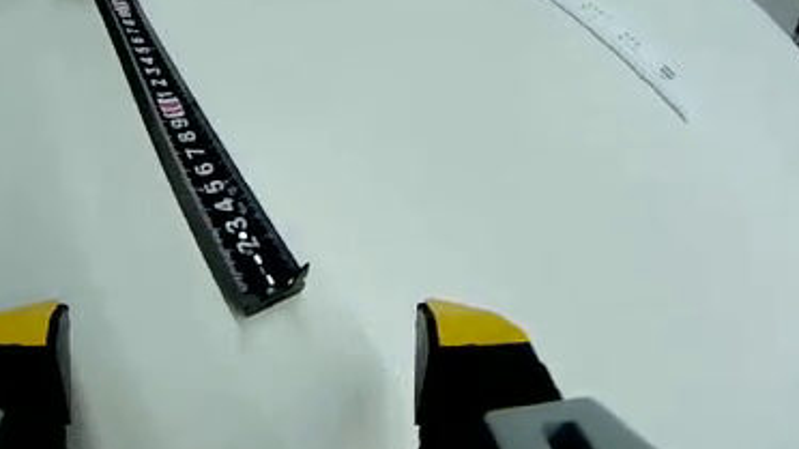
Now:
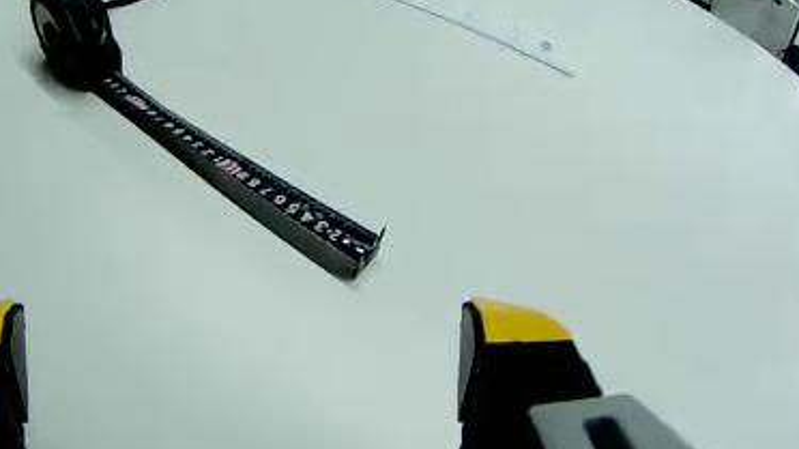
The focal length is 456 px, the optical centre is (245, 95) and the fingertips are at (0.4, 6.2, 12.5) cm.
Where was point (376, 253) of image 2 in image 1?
[289, 296]
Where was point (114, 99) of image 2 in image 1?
[102, 0]
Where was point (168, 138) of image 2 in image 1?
[129, 56]
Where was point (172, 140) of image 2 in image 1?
[131, 59]
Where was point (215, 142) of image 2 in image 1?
[174, 73]
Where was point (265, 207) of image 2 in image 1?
[182, 172]
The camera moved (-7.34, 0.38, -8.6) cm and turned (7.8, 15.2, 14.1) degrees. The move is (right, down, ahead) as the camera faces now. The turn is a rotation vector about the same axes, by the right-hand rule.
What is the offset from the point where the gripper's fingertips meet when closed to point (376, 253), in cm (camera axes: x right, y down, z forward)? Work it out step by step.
In image 1: (289, 296)
Lens distortion: small
Corrected for the turn = (289, 296) rotated by (-7.8, -15.2, -14.1) degrees = (226, 371)
Shift in x = 226 - 376 = -150 px
Pixels from centre = 226 - 245 = -19 px
Depth = (focal length · move right - pixels from centre · move ahead) / shift = (456 · (-7.34) - (-19) · (-8.6)) / (-150) = (-3347.04 - 163.4) / (-150) = -3510.44 / (-150) = 23.4 cm
Right of the camera ≈ 7.3 cm
Down from the camera ≈ 8.8 cm
Offset = (right, down, depth) - fingertips = (7.3, 8.8, 23.4) - (0.4, 6.2, 12.5) = (6.9, 2.6, 10.9) cm
Would the fingertips close on that exact spot? no
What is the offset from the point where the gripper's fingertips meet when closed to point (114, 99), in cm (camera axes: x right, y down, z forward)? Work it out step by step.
In image 1: (102, 0)
Lens distortion: small
Corrected for the turn = (102, 0) rotated by (-7.8, -15.2, -14.1) degrees = (-57, 113)
Shift in x = -57 - 114 = -171 px
Pixels from centre = -57 - 245 = -302 px
Depth = (focal length · move right - pixels from centre · move ahead) / shift = (456 · (-7.34) - (-302) · (-8.6)) / (-171) = (-3347.04 - 2597.2) / (-171) = -5944.24 / (-171) = 34.8 cm
Right of the camera ≈ -10.3 cm
Down from the camera ≈ 0.3 cm
Offset = (right, down, depth) - fingertips = (-10.3, 0.3, 34.8) - (0.4, 6.2, 12.5) = (-10.7, -5.9, 22.3) cm
Would the fingertips close on that exact spot? no
